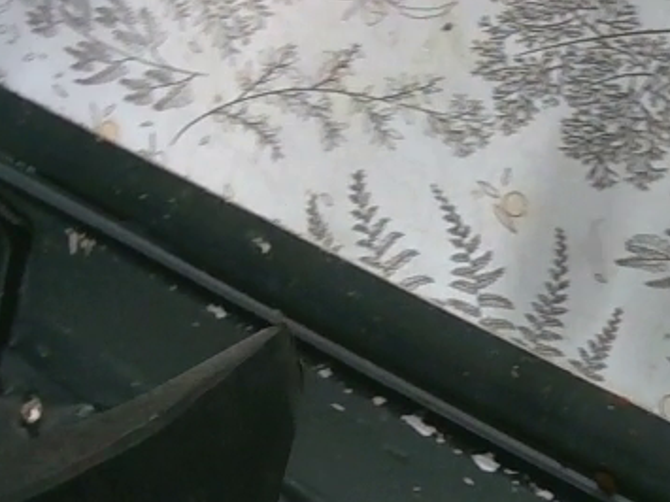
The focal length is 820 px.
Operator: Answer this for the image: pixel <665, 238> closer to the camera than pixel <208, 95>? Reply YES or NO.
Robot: YES
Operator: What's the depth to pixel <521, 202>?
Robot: Its depth is about 9.1 inches.
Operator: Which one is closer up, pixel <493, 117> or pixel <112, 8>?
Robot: Pixel <493, 117> is nearer.
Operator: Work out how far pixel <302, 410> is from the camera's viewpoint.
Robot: It's about 11.2 inches away.
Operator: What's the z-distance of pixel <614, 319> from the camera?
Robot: Estimated at 8.5 inches.
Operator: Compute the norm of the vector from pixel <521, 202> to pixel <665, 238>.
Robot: About 1.7 inches apart.
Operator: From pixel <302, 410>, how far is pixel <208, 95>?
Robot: It's about 4.6 inches.
